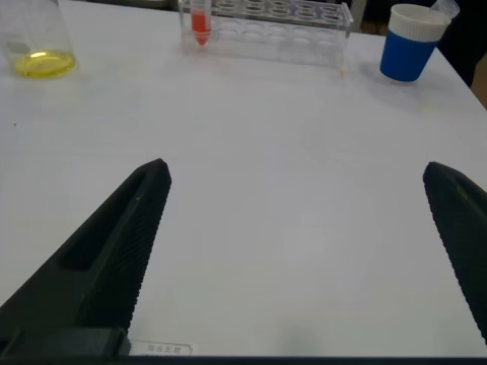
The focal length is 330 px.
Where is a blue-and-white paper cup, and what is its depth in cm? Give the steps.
Location: (418, 25)
Edge pixels: (386, 38), (433, 48)
Size in pixels = sqrt((433 - 386)^2 + (48 - 38)^2) = 48 px
True size: about 6.2 cm
Distance = focal length * true size / size in pixels = 330 * 6.2 / 48 = 42.6 cm
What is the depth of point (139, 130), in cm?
35.4
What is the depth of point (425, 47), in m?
0.43
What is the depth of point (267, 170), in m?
0.33
